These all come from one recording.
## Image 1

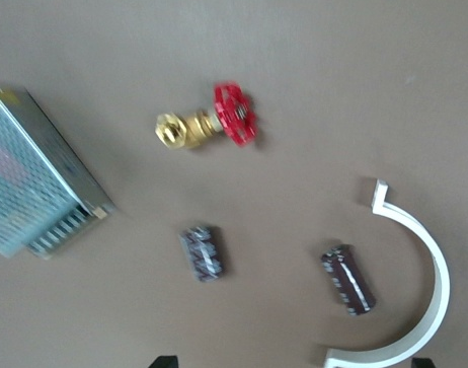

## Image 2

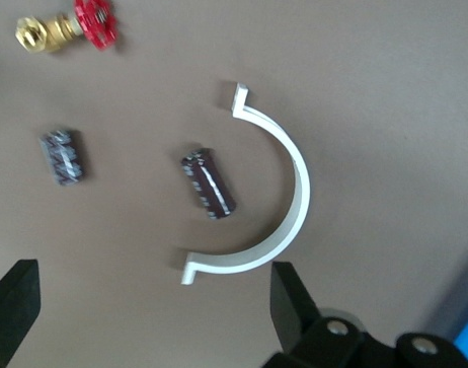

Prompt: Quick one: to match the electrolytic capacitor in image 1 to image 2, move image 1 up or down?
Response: up

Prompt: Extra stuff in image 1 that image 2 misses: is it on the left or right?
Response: left

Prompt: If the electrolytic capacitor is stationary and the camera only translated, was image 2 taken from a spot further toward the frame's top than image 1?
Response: no

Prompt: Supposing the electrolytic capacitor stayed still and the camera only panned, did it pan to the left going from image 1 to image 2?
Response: no

